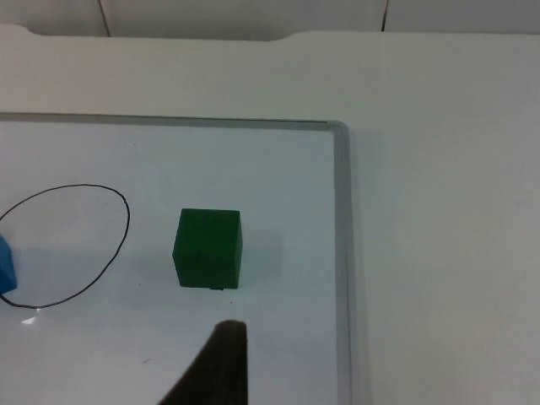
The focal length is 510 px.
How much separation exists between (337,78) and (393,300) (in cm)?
32.2

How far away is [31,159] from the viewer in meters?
0.551

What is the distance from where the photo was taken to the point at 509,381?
382 mm

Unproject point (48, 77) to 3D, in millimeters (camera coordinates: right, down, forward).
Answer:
(-278, -177, 656)

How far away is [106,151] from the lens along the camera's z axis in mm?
555

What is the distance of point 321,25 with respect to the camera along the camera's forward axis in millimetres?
719

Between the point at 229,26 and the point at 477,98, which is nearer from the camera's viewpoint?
the point at 477,98

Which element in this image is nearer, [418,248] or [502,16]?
[418,248]

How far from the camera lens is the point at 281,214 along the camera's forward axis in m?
0.491

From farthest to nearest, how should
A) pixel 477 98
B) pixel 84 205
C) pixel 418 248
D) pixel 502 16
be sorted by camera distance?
pixel 502 16, pixel 477 98, pixel 84 205, pixel 418 248

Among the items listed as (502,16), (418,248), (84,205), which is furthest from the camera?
(502,16)

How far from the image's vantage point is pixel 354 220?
48.6cm

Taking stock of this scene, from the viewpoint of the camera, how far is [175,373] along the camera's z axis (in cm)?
39.1

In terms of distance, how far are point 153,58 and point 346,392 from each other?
498mm

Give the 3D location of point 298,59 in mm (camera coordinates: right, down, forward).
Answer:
(38, -205, 669)

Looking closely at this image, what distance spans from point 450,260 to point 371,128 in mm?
187

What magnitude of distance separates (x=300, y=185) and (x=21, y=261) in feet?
0.880

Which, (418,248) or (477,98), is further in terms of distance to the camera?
(477,98)

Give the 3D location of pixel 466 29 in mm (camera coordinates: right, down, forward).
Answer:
(267, -255, 702)

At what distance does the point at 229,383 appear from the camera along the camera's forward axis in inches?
3.52

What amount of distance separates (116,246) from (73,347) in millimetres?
100

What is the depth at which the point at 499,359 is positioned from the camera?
1.289 ft

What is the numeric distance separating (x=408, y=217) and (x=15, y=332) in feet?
1.166
